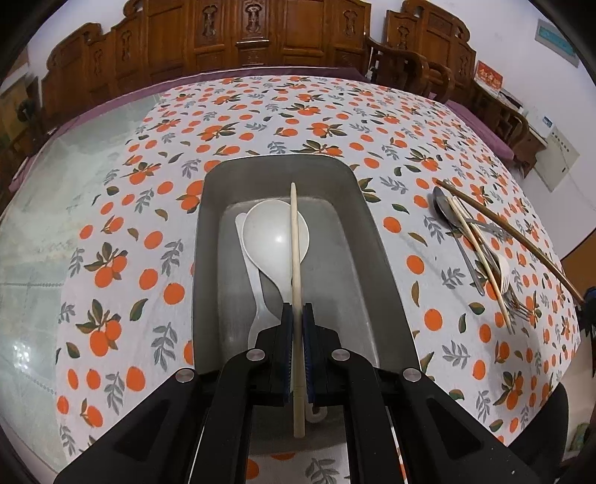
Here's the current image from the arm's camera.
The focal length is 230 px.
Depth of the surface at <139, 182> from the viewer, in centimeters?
23.1cm or so.
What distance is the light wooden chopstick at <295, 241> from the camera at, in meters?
0.157m.
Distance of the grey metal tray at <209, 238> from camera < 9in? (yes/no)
Yes.
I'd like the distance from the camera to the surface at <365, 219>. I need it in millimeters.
166mm.
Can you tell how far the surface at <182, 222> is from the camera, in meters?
The depth is 0.206m.
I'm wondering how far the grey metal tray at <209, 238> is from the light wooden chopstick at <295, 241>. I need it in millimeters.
Straight line: 66mm.
